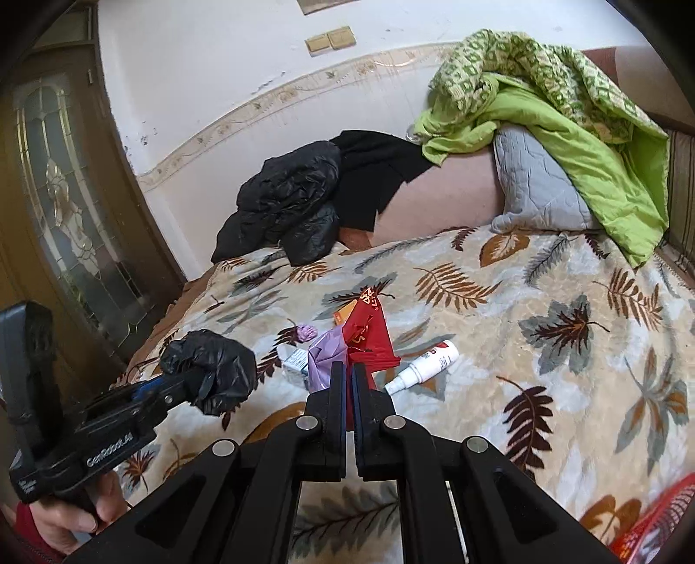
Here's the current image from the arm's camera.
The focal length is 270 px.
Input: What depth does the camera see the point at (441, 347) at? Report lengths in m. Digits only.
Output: 0.298
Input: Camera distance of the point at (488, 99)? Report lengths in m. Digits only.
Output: 0.461
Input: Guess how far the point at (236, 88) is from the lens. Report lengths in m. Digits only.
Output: 0.690
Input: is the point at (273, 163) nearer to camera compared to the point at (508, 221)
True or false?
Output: false
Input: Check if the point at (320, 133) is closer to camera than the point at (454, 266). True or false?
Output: false
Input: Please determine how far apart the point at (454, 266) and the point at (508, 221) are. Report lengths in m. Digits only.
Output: 0.192
